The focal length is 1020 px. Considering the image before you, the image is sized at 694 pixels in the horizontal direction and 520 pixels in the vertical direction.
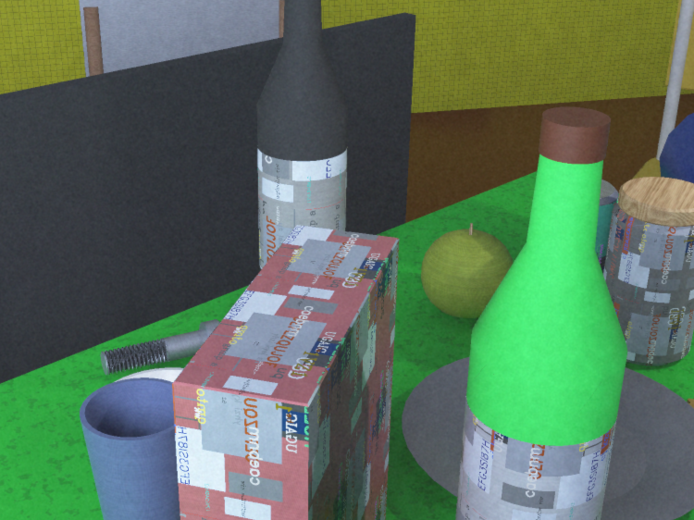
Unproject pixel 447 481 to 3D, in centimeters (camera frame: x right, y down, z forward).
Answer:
(6.6, 14.6, 67.3)

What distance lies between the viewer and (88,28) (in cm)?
194.6

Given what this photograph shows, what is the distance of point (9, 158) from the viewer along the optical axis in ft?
3.271

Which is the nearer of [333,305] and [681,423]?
[333,305]

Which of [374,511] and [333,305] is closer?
[333,305]

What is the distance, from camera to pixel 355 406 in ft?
1.595

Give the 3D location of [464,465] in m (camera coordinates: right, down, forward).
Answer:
(0.061, 0.107, 0.530)

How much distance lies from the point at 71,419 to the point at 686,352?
495mm

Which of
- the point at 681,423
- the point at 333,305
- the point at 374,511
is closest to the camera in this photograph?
the point at 333,305

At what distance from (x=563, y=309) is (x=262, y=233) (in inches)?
17.69

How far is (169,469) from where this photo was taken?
589mm

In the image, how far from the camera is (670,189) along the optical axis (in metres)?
0.821

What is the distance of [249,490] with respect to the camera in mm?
422

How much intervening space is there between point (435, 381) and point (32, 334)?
501mm

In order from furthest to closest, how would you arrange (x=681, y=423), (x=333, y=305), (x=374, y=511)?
(x=681, y=423)
(x=374, y=511)
(x=333, y=305)

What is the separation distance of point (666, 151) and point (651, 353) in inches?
8.65

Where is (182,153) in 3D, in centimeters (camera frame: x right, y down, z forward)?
(-18.4, -12.0, 114.7)

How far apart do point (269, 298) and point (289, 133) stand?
370 millimetres

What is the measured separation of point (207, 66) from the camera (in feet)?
3.715

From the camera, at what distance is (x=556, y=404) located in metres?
0.479

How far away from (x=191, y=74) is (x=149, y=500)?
63.2 centimetres

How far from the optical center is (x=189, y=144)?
1150 millimetres
